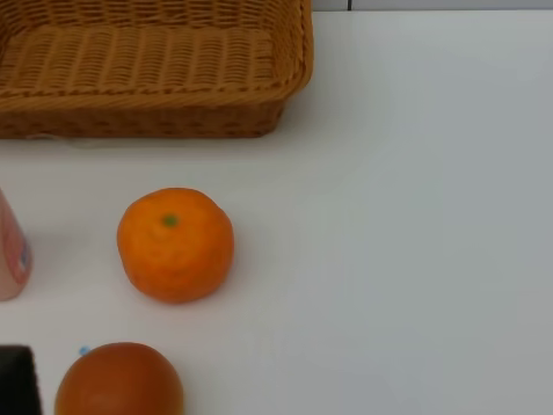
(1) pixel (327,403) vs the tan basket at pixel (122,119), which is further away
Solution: tan basket at pixel (122,119)
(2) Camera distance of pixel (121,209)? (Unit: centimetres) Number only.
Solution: 50.2
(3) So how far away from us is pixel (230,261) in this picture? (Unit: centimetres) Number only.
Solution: 43.9
